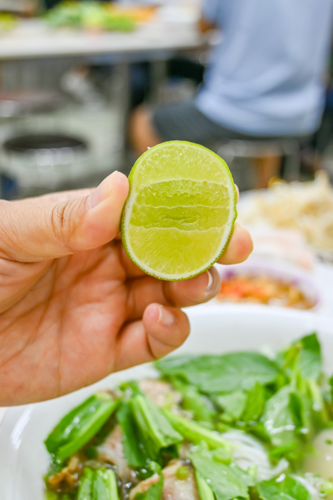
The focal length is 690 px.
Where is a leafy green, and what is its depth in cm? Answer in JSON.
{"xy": [221, 371], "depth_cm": 32.3}
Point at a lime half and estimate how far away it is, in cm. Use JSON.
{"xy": [178, 210], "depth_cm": 24.2}
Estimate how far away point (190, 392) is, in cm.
31.4
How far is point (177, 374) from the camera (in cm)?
32.4
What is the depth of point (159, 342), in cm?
27.6
